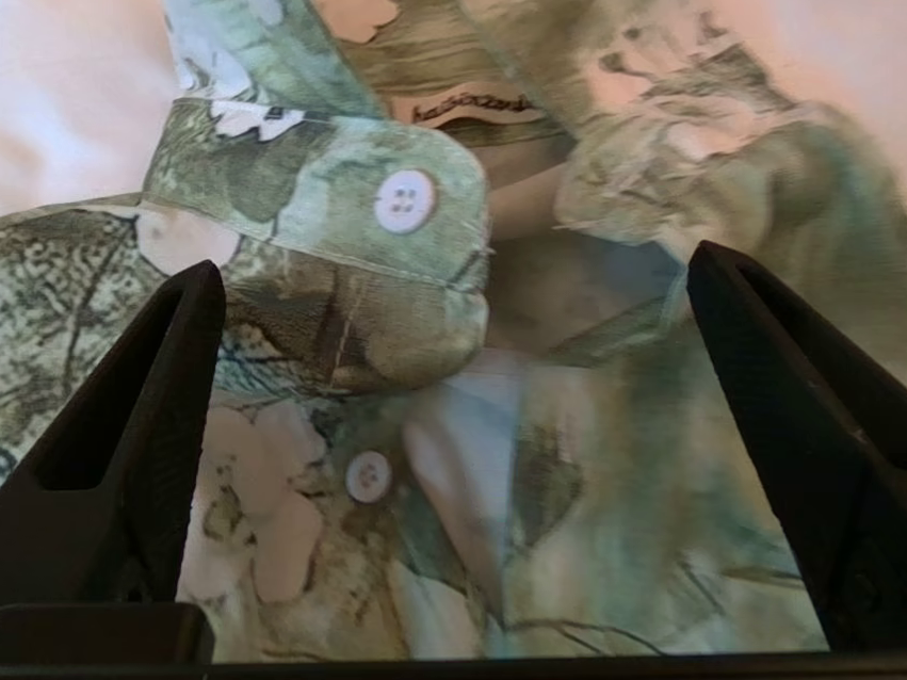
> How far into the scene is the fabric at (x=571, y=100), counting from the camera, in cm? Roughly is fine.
Looks like 17 centimetres.
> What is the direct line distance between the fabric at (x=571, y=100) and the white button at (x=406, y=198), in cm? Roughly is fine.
Estimated: 6 centimetres.
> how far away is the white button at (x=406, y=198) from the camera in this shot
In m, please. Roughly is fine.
Looks like 0.14 metres.
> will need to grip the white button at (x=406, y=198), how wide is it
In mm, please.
I'd put it at 12 millimetres.
